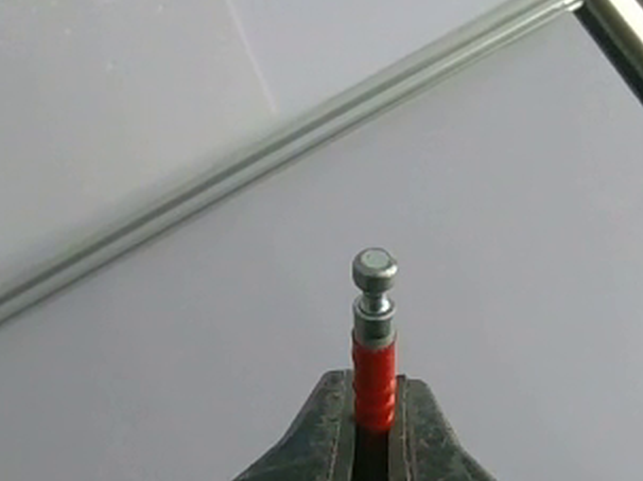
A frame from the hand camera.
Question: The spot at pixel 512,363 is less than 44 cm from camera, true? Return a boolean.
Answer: False

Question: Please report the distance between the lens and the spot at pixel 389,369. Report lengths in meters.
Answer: About 0.114 m

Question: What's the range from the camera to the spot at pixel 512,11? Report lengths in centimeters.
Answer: About 93.0 cm

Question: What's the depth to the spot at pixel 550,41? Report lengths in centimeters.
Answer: About 94.4 cm

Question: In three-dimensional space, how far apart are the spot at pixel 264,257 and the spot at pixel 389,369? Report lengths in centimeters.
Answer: About 78.6 cm

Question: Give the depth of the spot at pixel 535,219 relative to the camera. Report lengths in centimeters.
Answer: About 87.1 cm

